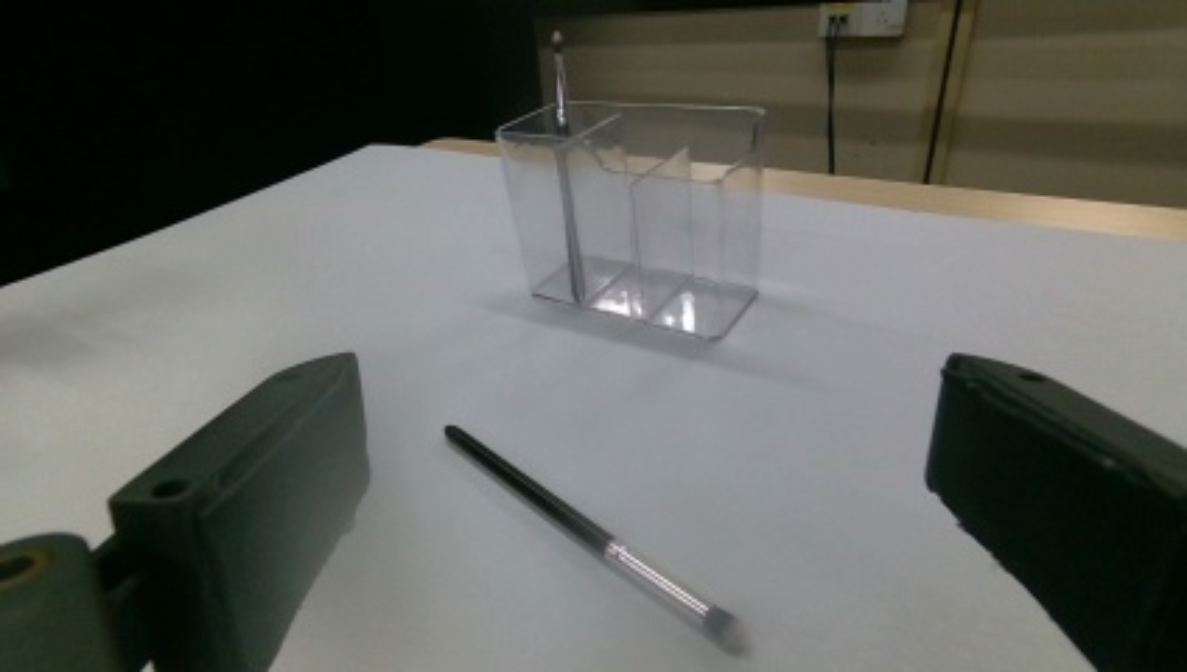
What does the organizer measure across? That'd be about 5.1 in.
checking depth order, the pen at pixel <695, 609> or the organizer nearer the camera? It looks like the pen is nearer.
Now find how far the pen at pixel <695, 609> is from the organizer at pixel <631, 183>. Estimated: 7.2 in.
